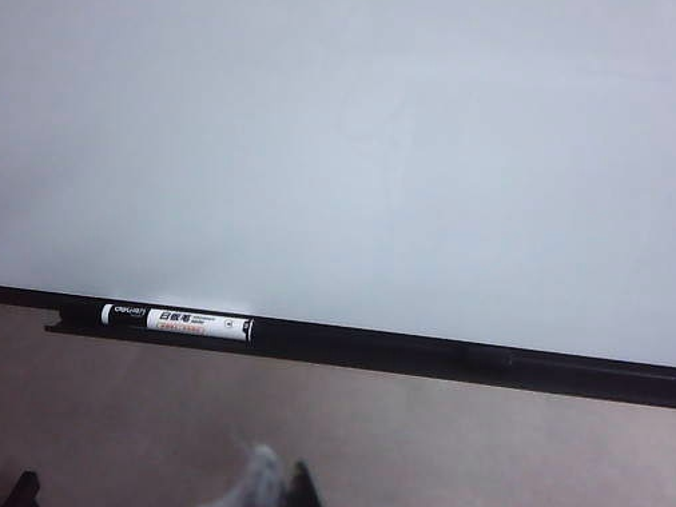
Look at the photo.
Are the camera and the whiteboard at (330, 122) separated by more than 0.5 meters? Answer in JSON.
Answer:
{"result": false}
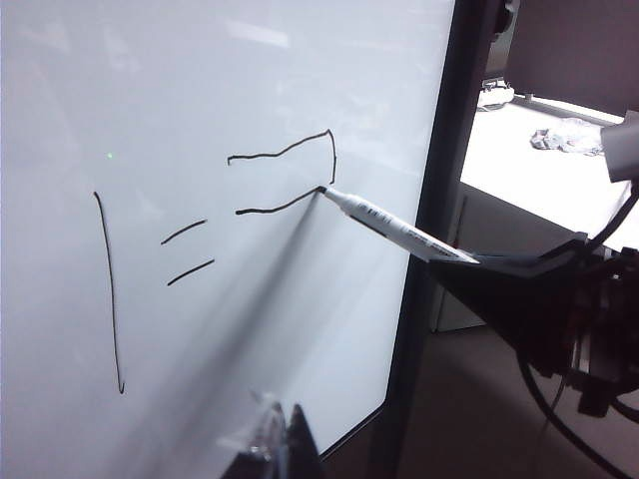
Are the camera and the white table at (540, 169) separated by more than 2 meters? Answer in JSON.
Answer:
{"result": false}
